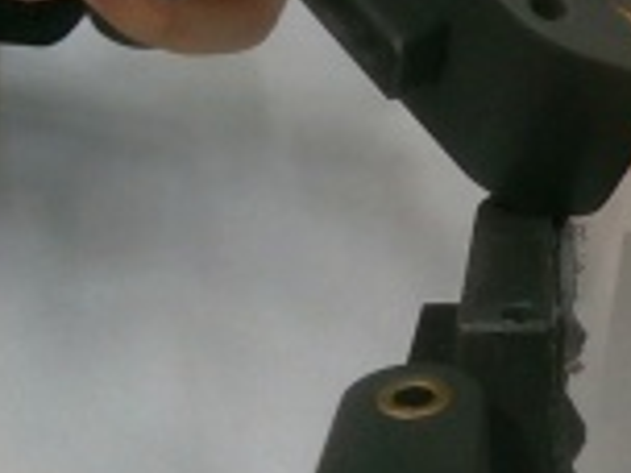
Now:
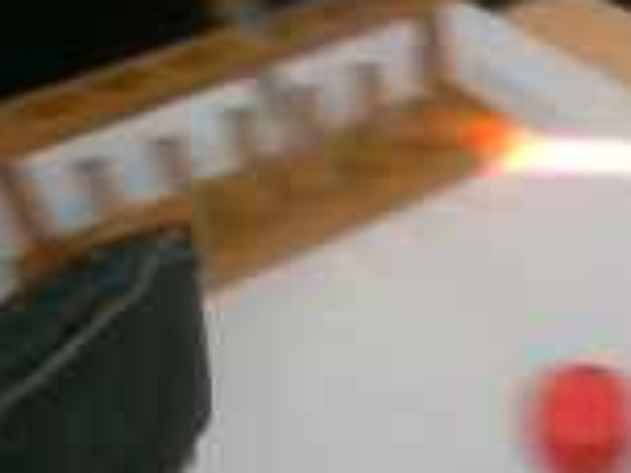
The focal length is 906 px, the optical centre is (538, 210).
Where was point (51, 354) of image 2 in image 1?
on the gripper
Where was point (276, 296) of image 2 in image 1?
out of view
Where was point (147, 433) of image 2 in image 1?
on the gripper
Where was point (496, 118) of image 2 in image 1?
out of view
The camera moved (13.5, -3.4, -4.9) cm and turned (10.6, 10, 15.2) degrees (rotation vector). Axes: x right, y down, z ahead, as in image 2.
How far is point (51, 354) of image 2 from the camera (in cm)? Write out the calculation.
Same point in image 1: it moves with the camera, so can't triangulate
Depth ≈ 6.7 cm
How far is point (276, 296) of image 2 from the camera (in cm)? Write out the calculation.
Same point in image 1: out of view, so can't triangulate
Depth ≈ 39.1 cm
